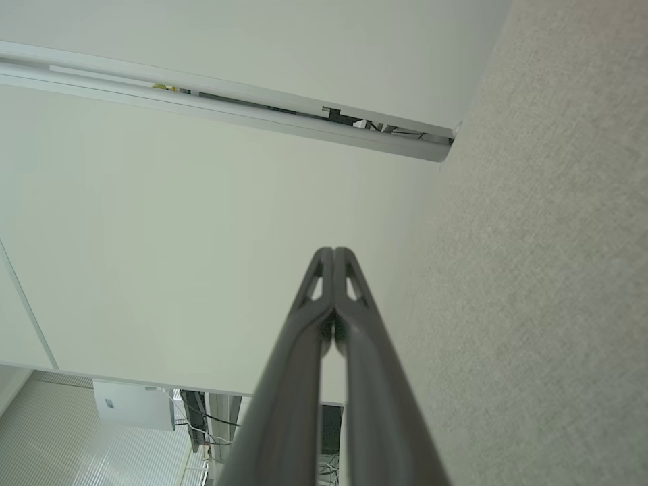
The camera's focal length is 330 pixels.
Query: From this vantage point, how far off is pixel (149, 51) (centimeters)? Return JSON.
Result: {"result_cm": 59.8}
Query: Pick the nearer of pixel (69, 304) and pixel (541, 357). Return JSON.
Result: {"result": "pixel (541, 357)"}
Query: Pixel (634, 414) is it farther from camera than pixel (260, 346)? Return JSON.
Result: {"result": false}
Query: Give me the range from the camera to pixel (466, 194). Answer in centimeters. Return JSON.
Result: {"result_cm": 29.8}
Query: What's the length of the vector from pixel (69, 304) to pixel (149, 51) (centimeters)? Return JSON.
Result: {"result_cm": 73.2}
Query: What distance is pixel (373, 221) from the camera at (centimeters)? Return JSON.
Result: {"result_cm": 77.9}
